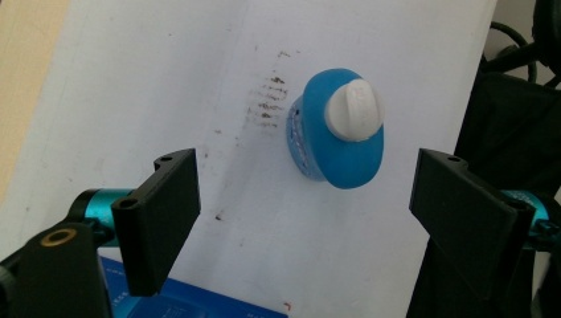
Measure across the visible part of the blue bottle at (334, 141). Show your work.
Real size ≈ 7.8 cm
Edges: (334, 69), (334, 184)
Size in pixels = 184 - 69 = 115 px
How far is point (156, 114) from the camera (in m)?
0.34
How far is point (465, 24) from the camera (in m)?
0.36
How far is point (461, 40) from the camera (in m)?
0.36
